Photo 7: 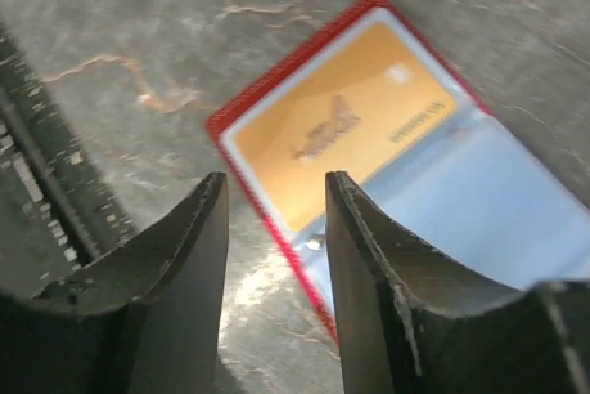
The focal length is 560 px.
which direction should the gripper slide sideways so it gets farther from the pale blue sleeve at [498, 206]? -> Left.
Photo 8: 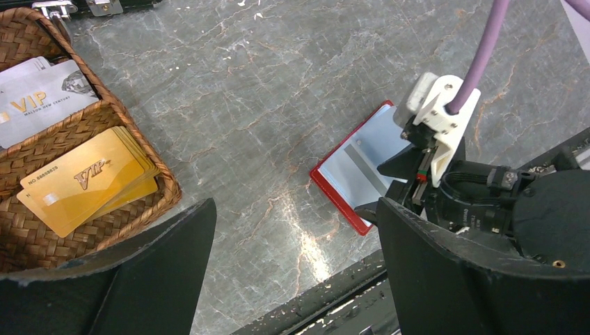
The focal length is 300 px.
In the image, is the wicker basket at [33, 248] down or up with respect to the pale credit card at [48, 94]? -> Down.
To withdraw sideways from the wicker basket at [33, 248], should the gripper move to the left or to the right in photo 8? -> Right.
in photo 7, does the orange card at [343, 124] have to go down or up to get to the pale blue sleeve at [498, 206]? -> Down.
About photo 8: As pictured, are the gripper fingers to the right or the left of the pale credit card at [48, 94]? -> Right.
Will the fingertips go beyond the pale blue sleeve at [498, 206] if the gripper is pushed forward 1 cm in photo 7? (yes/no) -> No.
